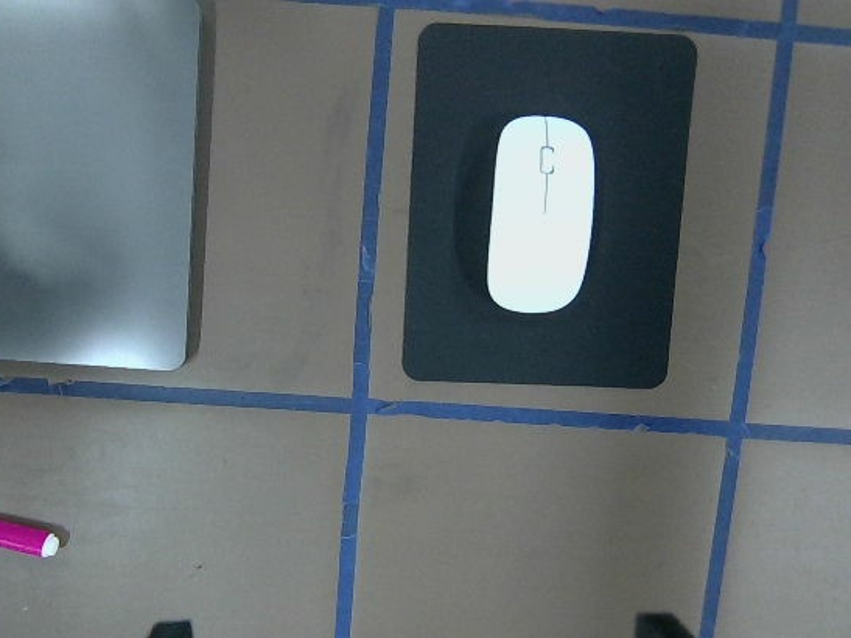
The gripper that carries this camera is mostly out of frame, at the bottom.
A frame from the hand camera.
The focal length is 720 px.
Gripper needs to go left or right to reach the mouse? right
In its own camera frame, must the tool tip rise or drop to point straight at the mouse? up
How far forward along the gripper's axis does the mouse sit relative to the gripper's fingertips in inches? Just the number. 10
